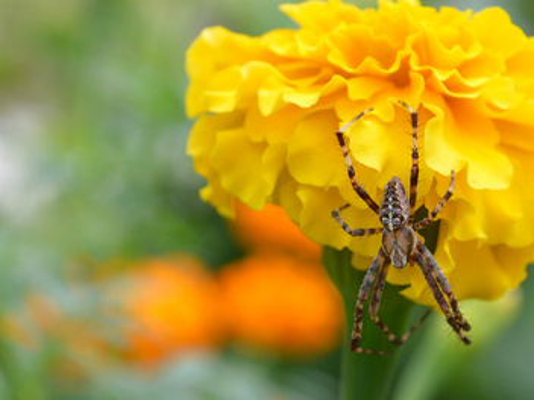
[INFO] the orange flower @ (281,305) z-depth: 51.9 cm
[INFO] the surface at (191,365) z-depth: 40.5 cm
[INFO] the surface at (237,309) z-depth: 51.4 cm
